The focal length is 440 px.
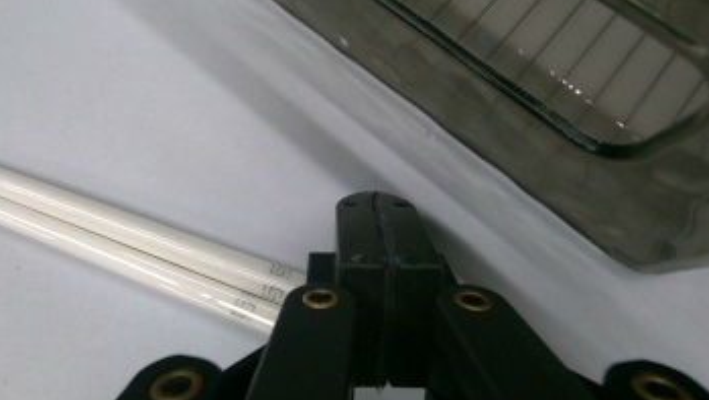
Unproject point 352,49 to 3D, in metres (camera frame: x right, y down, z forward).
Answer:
(-0.001, -0.041, 0.121)

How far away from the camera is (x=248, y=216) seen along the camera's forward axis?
112 mm

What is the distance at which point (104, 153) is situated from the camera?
11.4 centimetres

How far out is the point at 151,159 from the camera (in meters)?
0.114

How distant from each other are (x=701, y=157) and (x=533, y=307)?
49 mm

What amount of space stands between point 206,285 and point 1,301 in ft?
0.192

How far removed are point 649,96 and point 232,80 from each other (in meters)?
0.120

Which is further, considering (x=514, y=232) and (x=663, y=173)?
(x=514, y=232)

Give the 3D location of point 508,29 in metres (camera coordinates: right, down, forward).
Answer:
(0.047, -0.052, 0.136)

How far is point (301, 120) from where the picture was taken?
4.71 inches

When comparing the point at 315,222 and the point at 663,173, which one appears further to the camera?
the point at 315,222

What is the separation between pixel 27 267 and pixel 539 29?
157 mm

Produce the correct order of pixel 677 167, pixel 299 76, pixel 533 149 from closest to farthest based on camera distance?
pixel 677 167
pixel 533 149
pixel 299 76

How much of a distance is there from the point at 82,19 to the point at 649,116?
0.167 m

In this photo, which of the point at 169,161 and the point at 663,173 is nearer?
the point at 663,173

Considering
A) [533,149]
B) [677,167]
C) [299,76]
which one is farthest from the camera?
[299,76]

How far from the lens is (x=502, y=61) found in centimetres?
13.3

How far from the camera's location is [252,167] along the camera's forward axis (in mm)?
115

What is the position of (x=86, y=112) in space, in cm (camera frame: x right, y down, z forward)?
(-7.4, -2.4, 11.7)

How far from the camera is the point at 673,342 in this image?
109 mm

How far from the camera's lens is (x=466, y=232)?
11.4cm

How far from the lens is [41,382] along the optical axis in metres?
0.097

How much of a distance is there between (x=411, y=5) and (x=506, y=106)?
5.8cm
